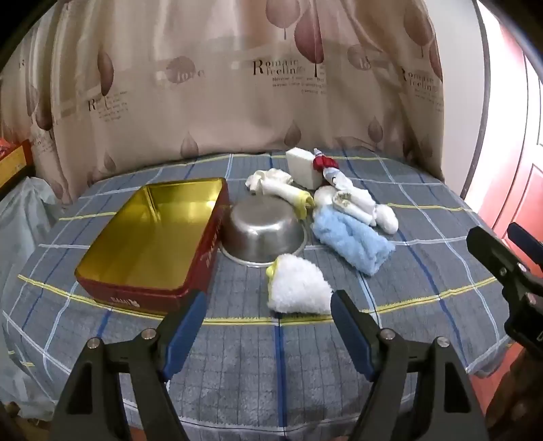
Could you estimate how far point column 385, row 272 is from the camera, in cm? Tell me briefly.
Point column 385, row 272 appears at a camera distance of 23.2 centimeters.

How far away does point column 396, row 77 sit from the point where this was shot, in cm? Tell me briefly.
From the viewpoint of this photo, point column 396, row 77 is 38.0 centimeters away.

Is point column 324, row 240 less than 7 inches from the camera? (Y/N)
N

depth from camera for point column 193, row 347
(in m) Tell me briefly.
Along the camera's viewing axis, point column 193, row 347 is 0.169 meters out.

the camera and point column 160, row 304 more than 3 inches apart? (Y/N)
Y

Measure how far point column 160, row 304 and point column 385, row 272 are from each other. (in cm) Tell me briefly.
Between point column 160, row 304 and point column 385, row 272, the distance is 26.2 centimeters.

